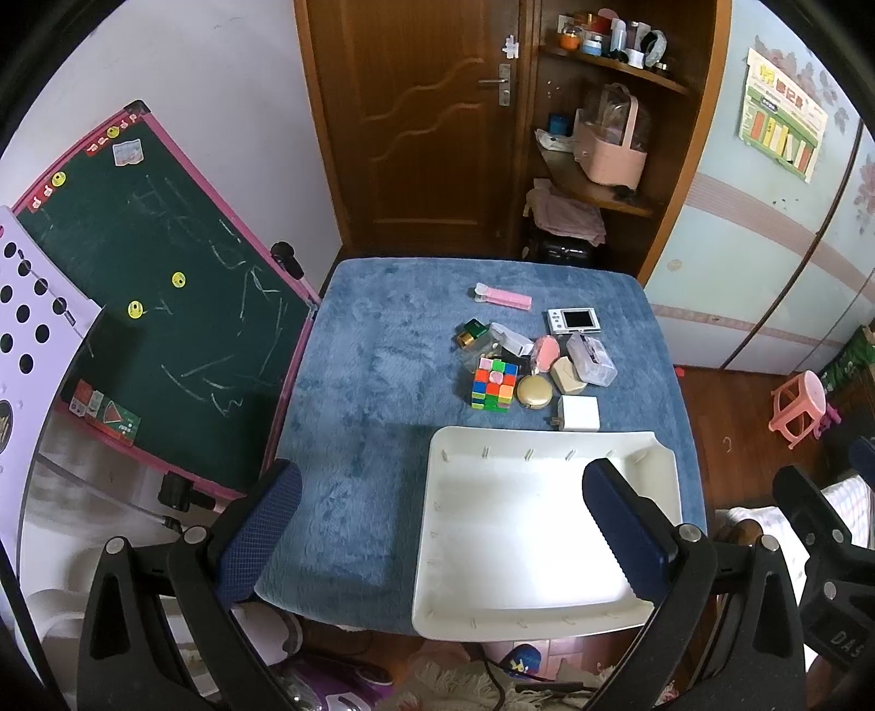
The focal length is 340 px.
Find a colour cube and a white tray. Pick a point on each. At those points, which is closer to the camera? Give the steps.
Colour cube: pixel (496, 376), depth ~ 44.9 cm
White tray: pixel (518, 561), depth ~ 35.9 cm
Comparison: 35.9 < 44.9
Closer: white tray
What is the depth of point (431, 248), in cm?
164.6
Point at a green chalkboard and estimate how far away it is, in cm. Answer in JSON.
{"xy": [202, 366], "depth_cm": 47.5}
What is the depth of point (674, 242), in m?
0.77
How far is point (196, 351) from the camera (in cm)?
46.7
